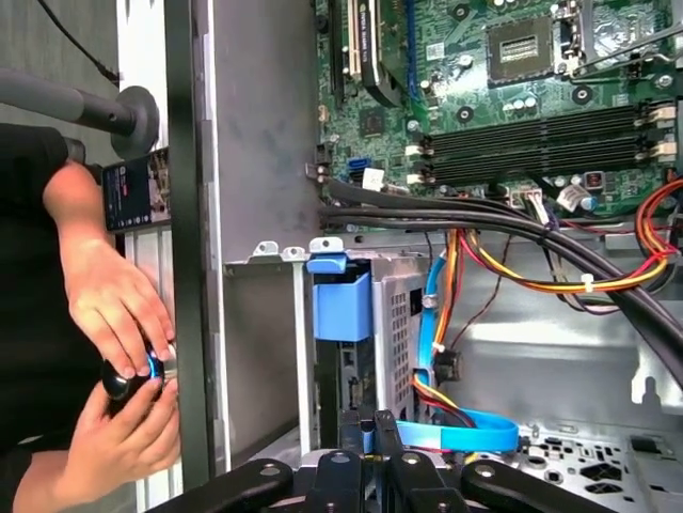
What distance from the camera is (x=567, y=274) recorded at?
238 mm

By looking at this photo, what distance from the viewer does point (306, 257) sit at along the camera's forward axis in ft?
0.66

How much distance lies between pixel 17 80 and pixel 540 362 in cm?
48.2

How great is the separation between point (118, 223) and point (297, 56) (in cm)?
28.9

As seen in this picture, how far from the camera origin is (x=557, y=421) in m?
0.30

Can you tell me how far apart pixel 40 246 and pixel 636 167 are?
2.142ft

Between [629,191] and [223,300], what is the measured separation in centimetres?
25.3

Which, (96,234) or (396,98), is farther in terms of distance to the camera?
(96,234)

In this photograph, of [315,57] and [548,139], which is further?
[315,57]

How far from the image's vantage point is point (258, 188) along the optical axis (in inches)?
11.28

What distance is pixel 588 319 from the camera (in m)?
0.29

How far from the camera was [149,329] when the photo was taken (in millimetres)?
438

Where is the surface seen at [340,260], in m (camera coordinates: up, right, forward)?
(0.000, 0.000, 0.193)

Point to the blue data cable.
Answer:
[460, 433]

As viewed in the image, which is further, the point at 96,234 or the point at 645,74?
the point at 96,234

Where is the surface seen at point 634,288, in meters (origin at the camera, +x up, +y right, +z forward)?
(-0.012, 0.137, 0.195)

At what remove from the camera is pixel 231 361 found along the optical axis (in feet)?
0.82

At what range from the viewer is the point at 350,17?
1.076 feet
